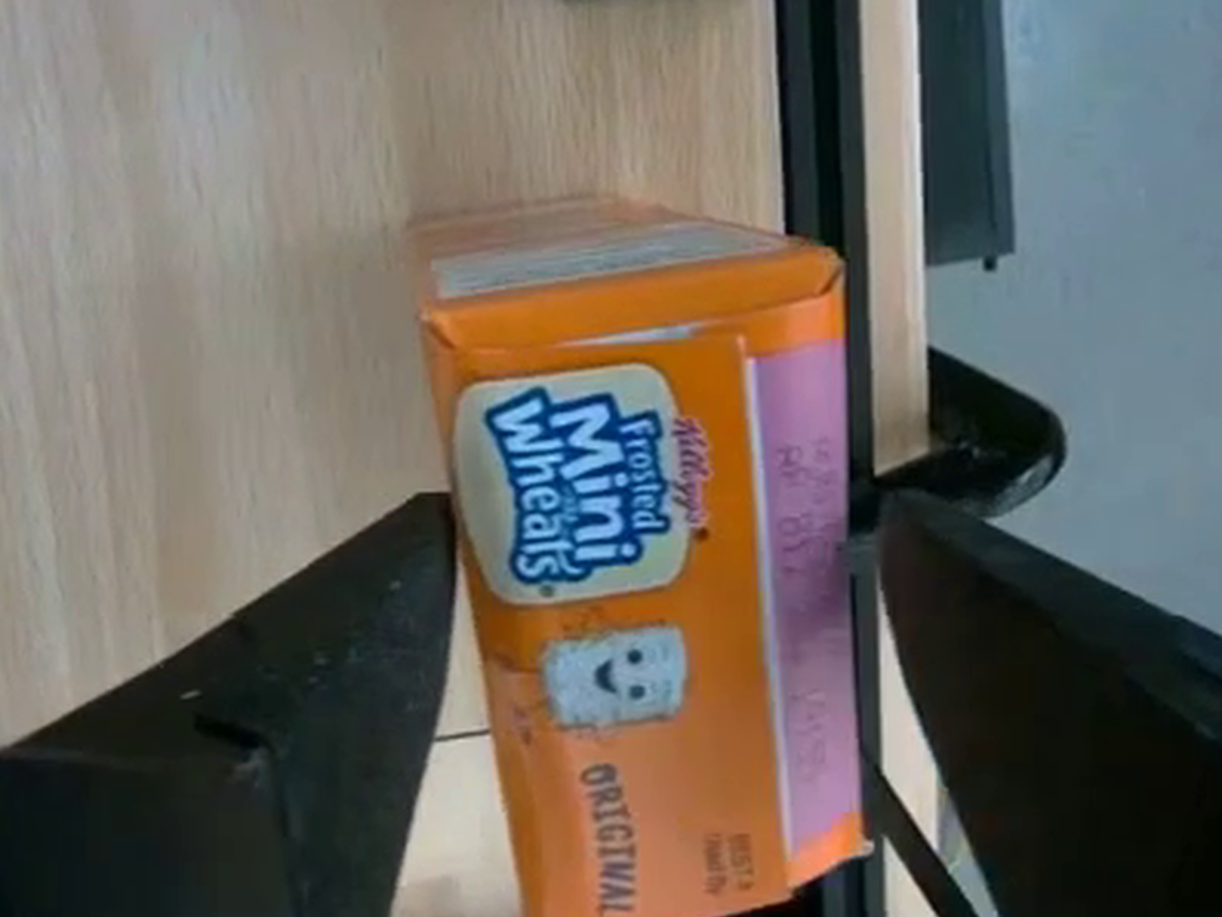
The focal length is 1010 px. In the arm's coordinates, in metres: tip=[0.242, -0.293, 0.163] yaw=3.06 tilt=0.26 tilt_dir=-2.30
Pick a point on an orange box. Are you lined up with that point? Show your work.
Orange box: at (651, 536)
Spot straight below the gripper: (697, 543)
Gap right in the image: about -0.006 m
Gap up in the image: about 0.003 m
Image right, in the arm's axes = (cos(yaw), sin(yaw)) = (cos(3.06), sin(3.06)) = (-0.997, 0.082)
Image up, in the arm's axes = (-sin(yaw), cos(yaw)) = (-0.082, -0.997)
Move = gap right * image right + gap up * image up = -0.006 * (-0.997, 0.082) + 0.003 * (-0.082, -0.997) = (0.006, -0.003) m
Goal = tip + move = (0.242, -0.293) + (0.006, -0.003) = (0.248, -0.296) m
Distance to move = sqrt(0.006^2 + (-0.003)^2) = 0.007 m
Lined up (within 0.02 m)? 0.007 < 0.02, so yes
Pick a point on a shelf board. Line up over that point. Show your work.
Shelf board: at (81, 195)
Spot straight below the gripper: (697, 543)
Gap right in the image: about -0.098 m
Gap up in the image: about 0.040 m
Image right, in the arm's axes = (cos(yaw), sin(yaw)) = (cos(3.06), sin(3.06)) = (-0.997, 0.082)
Image up, in the arm's axes = (-sin(yaw), cos(yaw)) = (-0.082, -0.997)
Move = gap right * image right + gap up * image up = -0.098 * (-0.997, 0.082) + 0.040 * (-0.082, -0.997) = (0.094, -0.048) m
Goal = tip + move = (0.242, -0.293) + (0.094, -0.048) = (0.336, -0.341) m
Distance to move = sqrt(0.094^2 + (-0.048)^2) = 0.106 m
Already lined up (within 0.02 m)? 0.106 >= 0.02, so no
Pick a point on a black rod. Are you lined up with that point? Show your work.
Black rod: at (829, 106)
Spot straight below the gripper: (697, 543)
Gap right in the image: about 0.067 m
Gap up in the image: about 0.063 m
Image right, in the arm's axes = (cos(yaw), sin(yaw)) = (cos(3.06), sin(3.06)) = (-0.997, 0.082)
Image up, in the arm's axes = (-sin(yaw), cos(yaw)) = (-0.082, -0.997)
Move = gap right * image right + gap up * image up = 0.067 * (-0.997, 0.082) + 0.063 * (-0.082, -0.997) = (-0.072, -0.057) m
Goal = tip + move = (0.242, -0.293) + (-0.072, -0.057) = (0.170, -0.350) m
Distance to move = sqrt((-0.072)^2 + (-0.057)^2) = 0.092 m
Lined up (within 0.02 m)? 0.092 >= 0.02, so no
